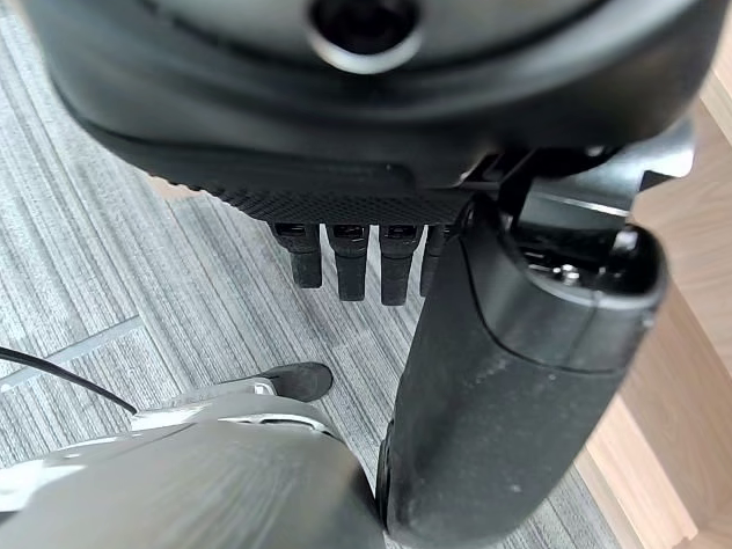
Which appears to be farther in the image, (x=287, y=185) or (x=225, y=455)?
(x=225, y=455)

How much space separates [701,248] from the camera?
0.523 m

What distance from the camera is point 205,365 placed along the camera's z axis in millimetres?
557

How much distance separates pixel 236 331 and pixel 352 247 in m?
0.469

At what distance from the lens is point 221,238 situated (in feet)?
1.972

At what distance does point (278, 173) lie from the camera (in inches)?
2.36

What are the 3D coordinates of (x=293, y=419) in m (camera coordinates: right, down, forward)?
(-0.035, 0.070, 0.170)

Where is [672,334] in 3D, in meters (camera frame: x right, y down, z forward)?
(0.498, 0.097, 0.547)

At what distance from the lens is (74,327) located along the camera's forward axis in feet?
1.815

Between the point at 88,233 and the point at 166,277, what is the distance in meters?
0.139

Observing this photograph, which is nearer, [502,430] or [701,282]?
[502,430]

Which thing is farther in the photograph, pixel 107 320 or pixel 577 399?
pixel 107 320

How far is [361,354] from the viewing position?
1.921 ft

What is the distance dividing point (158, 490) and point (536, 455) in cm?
9.6

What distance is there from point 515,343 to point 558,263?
0.017m

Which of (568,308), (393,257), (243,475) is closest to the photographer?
(568,308)

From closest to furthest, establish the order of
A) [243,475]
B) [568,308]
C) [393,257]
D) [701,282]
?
[568,308], [243,475], [393,257], [701,282]

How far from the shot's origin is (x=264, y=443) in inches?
4.68

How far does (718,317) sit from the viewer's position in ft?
1.760

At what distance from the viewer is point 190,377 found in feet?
1.811

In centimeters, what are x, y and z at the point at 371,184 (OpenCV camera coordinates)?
(0.1, -1.6, 6.4)

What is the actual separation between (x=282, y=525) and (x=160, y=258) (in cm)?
59.1

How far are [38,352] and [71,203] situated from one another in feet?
0.772
